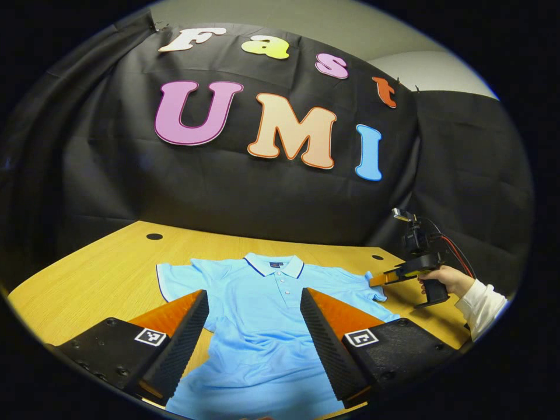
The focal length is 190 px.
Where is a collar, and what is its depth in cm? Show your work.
Pixel: (259, 261)
Endpoints: (249, 263), (303, 267)
Apparent size = sqrt((303 - 249)^2 + (267 - 263)^2) = 54 px
True size ≈ 14.1 cm
Distance = focal length * true size / apparent size = 190 * 14.1 / 54 = 49.6 cm
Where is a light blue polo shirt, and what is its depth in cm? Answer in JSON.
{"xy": [251, 293], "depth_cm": 33.5}
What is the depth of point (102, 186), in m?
0.554
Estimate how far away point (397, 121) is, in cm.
63.3
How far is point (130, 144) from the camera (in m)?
0.551
